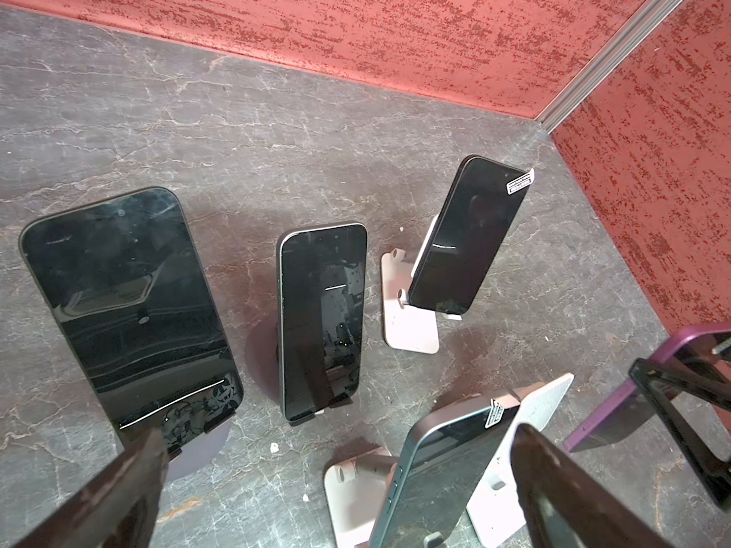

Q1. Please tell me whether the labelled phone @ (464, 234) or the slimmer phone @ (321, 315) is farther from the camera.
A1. The labelled phone

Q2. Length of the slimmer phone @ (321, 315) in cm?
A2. 14.6 cm

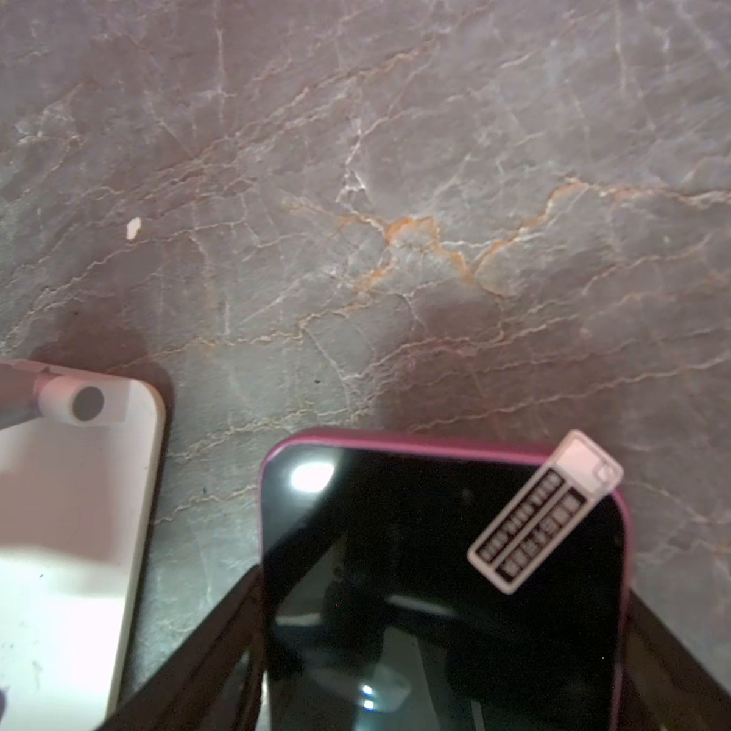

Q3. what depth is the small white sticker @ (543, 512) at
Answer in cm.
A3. 7.1 cm

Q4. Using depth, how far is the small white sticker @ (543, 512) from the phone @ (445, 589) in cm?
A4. 2.2 cm

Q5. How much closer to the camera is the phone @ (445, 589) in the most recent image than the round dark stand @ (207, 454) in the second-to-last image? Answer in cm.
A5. 19.7 cm

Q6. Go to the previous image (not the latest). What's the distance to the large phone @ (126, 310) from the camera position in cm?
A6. 18.5 cm

